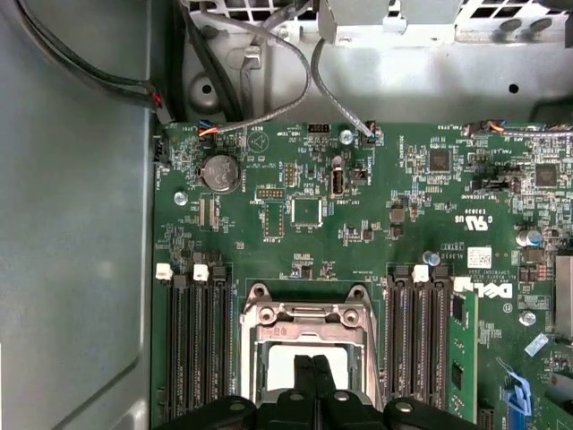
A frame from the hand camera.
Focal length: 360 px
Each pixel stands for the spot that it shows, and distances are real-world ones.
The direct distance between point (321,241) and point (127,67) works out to 13.5 cm.
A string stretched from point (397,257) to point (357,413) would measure 11.4 cm.
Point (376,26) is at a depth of 11.9 cm.
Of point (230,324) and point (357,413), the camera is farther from point (230,324).
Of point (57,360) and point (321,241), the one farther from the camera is point (321,241).
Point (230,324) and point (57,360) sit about 8.8 cm from each other.
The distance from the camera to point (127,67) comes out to 17.5 cm.
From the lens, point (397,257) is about 19.8 cm away.
